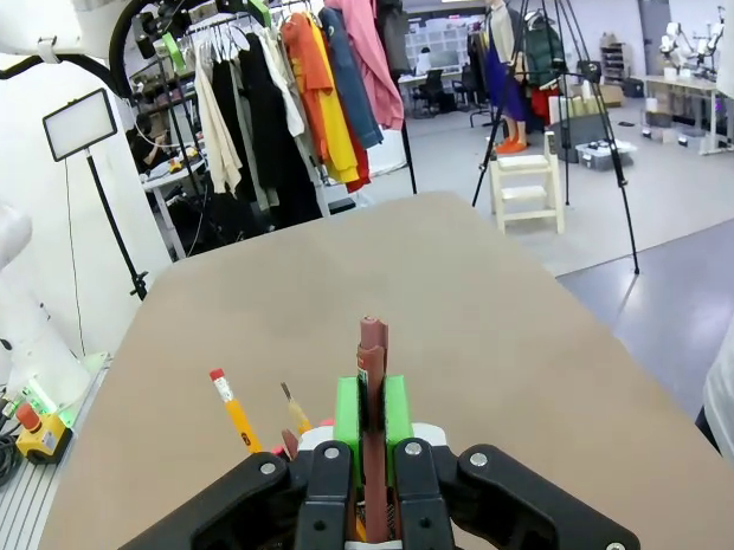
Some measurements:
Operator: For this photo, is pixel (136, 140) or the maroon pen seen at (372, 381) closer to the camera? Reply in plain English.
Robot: I'd say the maroon pen seen at (372, 381).
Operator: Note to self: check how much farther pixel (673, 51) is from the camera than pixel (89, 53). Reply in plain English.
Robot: About 2.81 meters further away.
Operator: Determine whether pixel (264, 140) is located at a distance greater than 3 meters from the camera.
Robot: No.
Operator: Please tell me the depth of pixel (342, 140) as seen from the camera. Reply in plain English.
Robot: About 1.64 meters from the camera.
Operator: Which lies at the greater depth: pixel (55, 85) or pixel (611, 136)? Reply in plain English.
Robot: My answer is pixel (611, 136).
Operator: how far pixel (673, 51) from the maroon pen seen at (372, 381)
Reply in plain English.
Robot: Straight line: 5.14 meters.
